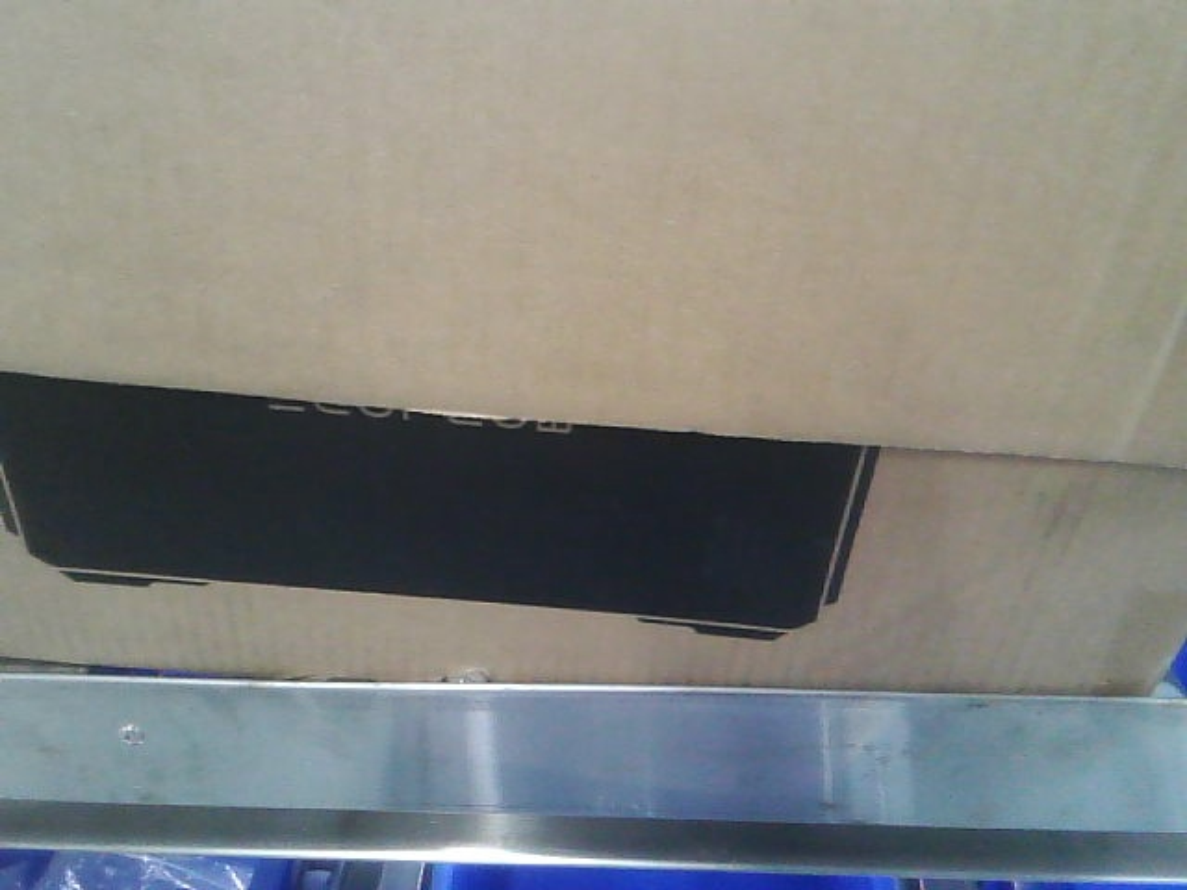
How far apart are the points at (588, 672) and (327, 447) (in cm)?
11.2
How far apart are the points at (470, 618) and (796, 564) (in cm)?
10.3
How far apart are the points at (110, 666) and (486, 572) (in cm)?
13.6
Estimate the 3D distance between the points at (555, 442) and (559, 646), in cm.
7.6
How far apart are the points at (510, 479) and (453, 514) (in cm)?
2.2
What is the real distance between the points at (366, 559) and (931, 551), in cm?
16.9
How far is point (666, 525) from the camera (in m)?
0.268
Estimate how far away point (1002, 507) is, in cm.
25.8
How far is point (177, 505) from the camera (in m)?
0.271
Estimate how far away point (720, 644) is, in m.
0.291
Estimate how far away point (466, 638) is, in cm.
29.4
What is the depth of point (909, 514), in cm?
26.1
